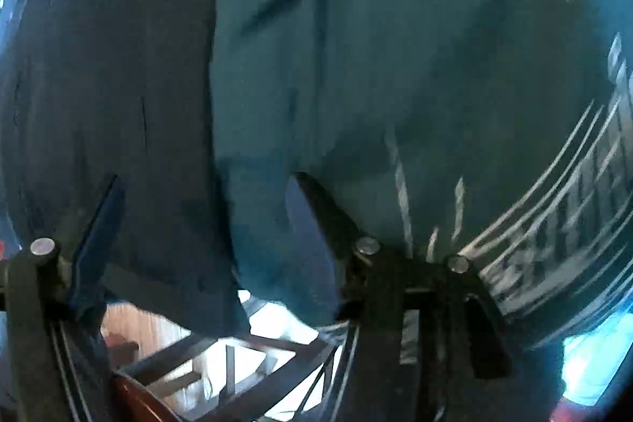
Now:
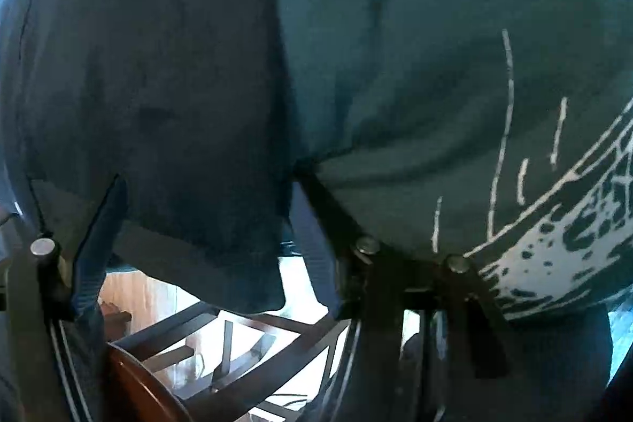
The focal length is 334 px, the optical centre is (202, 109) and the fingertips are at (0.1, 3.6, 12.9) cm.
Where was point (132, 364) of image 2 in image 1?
[136, 388]
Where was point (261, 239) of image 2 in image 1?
[221, 277]
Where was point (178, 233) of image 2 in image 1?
[154, 274]
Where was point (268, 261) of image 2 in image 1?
[229, 293]
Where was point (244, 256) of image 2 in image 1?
[210, 290]
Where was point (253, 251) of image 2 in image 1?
[216, 286]
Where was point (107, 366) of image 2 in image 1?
[113, 390]
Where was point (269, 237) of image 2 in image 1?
[227, 275]
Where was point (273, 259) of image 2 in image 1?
[233, 292]
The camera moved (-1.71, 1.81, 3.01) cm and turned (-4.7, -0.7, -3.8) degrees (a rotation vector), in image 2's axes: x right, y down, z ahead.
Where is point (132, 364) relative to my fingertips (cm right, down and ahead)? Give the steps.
Same point in image 1: (136, 388)
Lens distortion: too large to triangulate
Depth ~ 23.8 cm
Right of the camera ~ -6.5 cm
Down from the camera ~ 23.7 cm
From the fingertips = (right, down, depth) - fingertips = (-6.5, 23.7, 23.8) - (0.1, 3.6, 12.9) = (-6.6, 20.1, 10.9) cm
Between the fingers? no
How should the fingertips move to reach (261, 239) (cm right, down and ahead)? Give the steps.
Same point in image 1: (221, 277)
Lens distortion: significant, but it mostly cancels in the depth
Without the rotation = (221, 277) rotated by (4.7, 0.7, 3.8) degrees = (214, 245)
Parallax in x = 214 - 261 = -47 px
Pixels from centre = 214 - 202 = 12 px
Depth = (focal length * move right - pixels from centre * move ahead) / parallax = (334 * (-1.71) - 12 * 3.01) / (-47) = (-571.14 - 36.12) / (-47) = -607.26 / (-47) = 12.9 cm
Right of the camera ~ 2.5 cm
Down from the camera ~ 5.3 cm
From the fingertips = (right, down, depth) - fingertips = (2.5, 5.3, 12.9) - (0.1, 3.6, 12.9) = (2.4, 1.7, 0.0) cm
Between the fingers? maybe
